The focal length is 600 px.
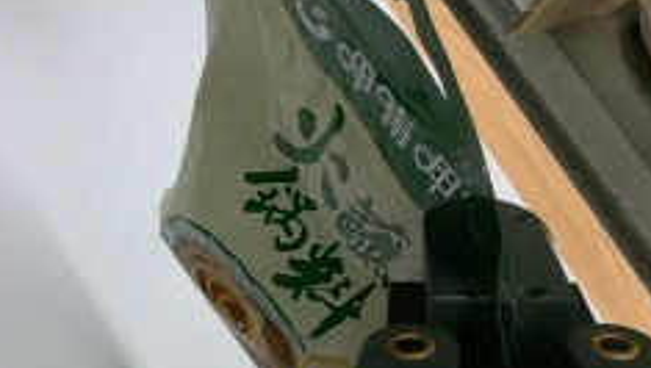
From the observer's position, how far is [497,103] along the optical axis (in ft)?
1.75

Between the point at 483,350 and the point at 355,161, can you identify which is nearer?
the point at 483,350

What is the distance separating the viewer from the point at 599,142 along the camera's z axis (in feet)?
5.00

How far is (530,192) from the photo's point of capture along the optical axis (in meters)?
0.49

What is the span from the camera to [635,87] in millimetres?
1714

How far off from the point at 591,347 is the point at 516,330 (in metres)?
0.01

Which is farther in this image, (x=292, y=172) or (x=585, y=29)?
(x=585, y=29)

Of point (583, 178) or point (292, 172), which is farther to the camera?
point (583, 178)

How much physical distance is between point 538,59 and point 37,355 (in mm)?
1554

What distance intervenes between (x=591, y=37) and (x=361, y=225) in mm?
1862

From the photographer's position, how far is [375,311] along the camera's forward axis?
0.16 m

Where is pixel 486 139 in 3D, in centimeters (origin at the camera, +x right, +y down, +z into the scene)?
(13.8, -3.8, 50.5)

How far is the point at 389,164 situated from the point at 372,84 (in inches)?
0.69

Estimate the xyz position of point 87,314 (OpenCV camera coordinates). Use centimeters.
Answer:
(-11.6, 6.5, 31.7)

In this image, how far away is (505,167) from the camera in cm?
49.8

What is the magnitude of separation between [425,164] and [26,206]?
0.28m

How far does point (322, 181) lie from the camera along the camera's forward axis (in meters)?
0.15

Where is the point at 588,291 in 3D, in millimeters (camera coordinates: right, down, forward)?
(213, 88, 459)

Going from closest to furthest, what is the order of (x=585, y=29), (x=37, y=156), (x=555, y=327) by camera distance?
1. (x=555, y=327)
2. (x=37, y=156)
3. (x=585, y=29)

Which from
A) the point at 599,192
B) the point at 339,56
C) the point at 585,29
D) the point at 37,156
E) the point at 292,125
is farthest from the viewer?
the point at 585,29

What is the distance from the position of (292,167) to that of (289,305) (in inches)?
1.70

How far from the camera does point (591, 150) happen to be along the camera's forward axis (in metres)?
1.50

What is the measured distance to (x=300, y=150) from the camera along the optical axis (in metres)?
0.16
